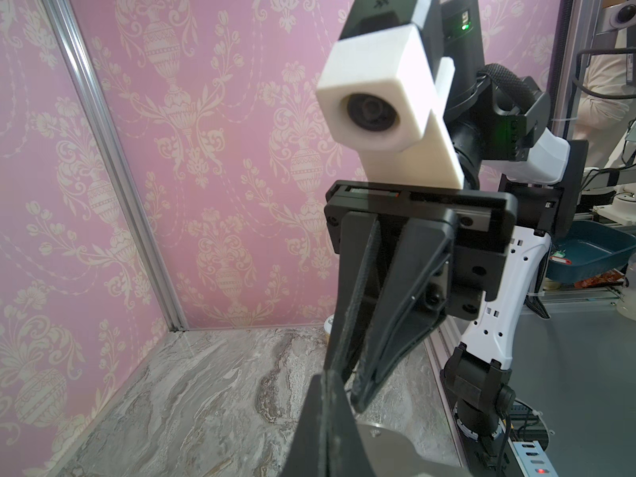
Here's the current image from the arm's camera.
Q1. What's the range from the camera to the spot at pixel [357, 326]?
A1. Roughly 0.125 m

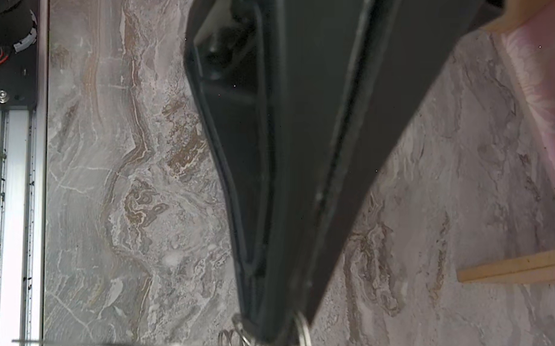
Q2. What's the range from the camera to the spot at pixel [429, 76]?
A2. Roughly 0.086 m

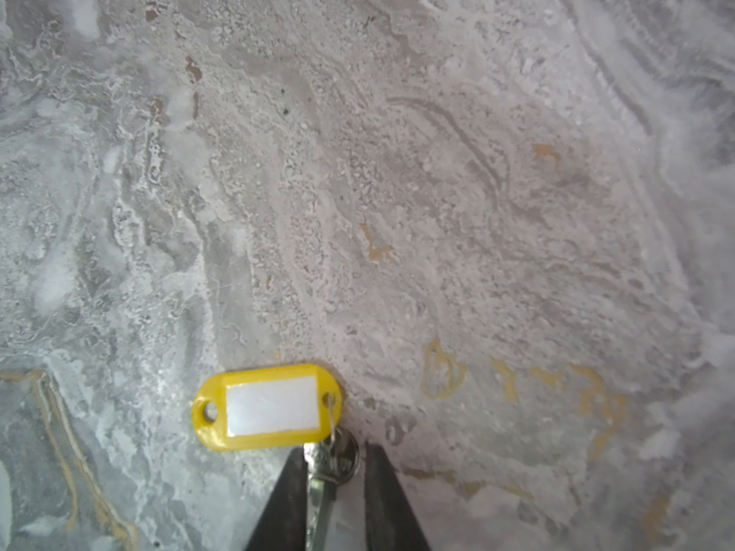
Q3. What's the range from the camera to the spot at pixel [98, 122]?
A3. Roughly 0.131 m

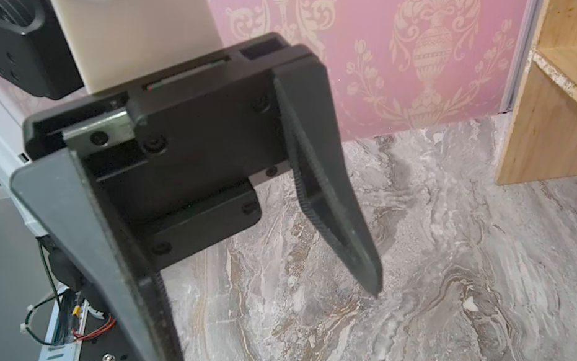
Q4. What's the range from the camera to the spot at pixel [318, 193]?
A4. Roughly 0.172 m

